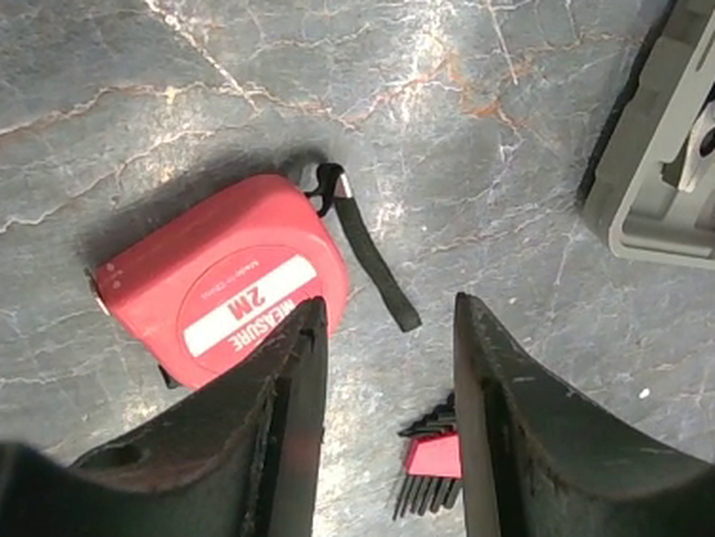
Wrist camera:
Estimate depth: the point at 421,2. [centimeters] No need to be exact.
21 centimeters.
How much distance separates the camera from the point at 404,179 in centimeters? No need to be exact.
24 centimeters.
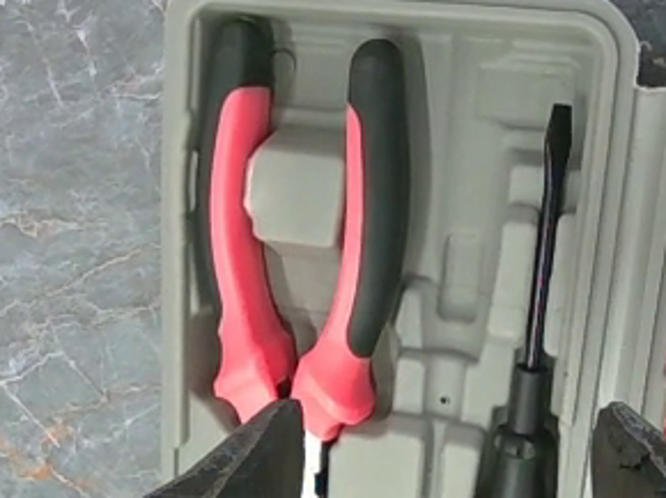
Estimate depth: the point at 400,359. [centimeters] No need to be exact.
24 centimeters.
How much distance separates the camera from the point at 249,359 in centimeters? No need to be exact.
25 centimeters.
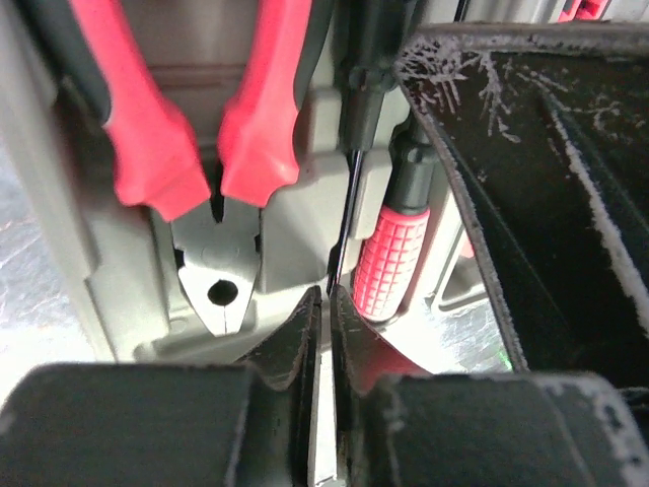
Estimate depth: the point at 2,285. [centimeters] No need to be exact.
11 centimeters.
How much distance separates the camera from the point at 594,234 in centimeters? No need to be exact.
7 centimeters.
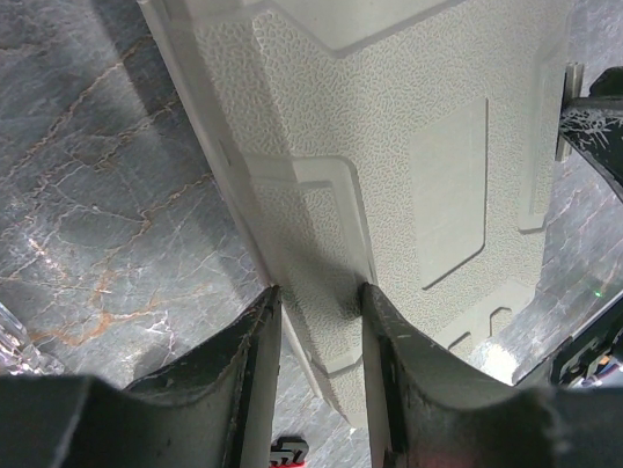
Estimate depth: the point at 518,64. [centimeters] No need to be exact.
13 centimeters.
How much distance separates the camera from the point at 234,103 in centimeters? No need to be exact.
10 centimeters.
